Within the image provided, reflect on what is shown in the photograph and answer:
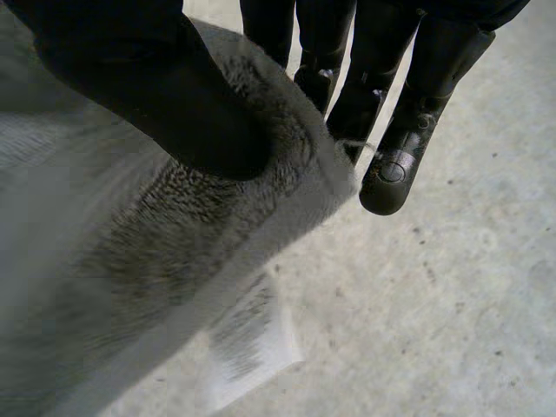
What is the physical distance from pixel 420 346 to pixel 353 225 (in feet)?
0.730

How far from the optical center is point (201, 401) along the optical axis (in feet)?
1.561

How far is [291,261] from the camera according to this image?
54.9cm

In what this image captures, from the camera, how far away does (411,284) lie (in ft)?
1.908

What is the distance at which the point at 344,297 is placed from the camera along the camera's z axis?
553 mm

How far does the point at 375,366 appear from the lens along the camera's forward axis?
532mm

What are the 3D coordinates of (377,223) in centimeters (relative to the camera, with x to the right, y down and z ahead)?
(18.0, 3.2, 60.3)

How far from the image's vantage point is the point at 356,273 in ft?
1.864

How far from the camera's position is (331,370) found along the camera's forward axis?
0.519m

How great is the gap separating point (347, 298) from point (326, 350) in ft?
0.285

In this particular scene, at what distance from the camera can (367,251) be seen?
1.911 feet

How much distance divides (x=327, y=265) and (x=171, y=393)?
0.967 feet

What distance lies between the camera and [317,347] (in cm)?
52.4

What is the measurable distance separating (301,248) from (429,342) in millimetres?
261

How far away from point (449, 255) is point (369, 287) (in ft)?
0.559

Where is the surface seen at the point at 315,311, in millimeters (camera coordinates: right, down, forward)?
(64, 166, 537)

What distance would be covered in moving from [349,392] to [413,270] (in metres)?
0.225

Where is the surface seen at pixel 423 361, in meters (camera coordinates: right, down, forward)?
(0.239, 0.251, 0.545)
